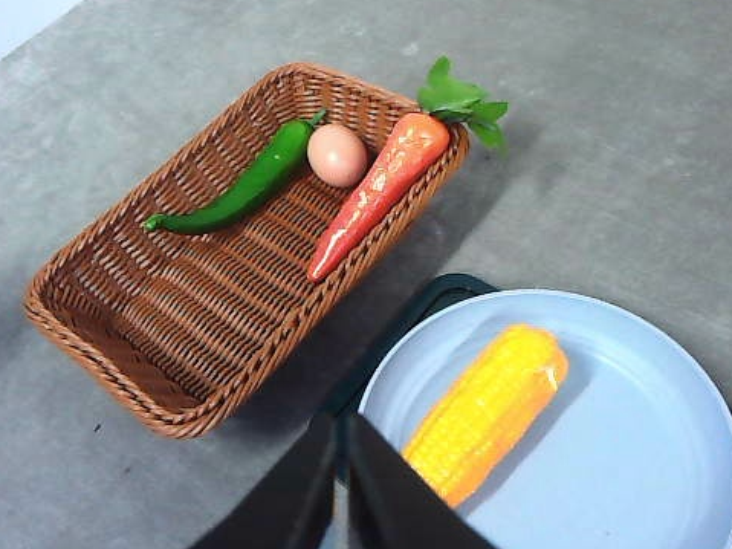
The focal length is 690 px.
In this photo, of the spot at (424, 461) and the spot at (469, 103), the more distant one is the spot at (469, 103).
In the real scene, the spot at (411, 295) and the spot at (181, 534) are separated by 21.1 centimetres, point to point.
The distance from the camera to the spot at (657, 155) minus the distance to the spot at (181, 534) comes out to 10.7 centimetres.
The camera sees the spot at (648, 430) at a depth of 38.8 centimetres.
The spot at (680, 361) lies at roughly 38.6 centimetres from the camera.
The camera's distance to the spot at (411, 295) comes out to 48.0 centimetres.
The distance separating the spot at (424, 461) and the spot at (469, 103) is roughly 23.2 centimetres.
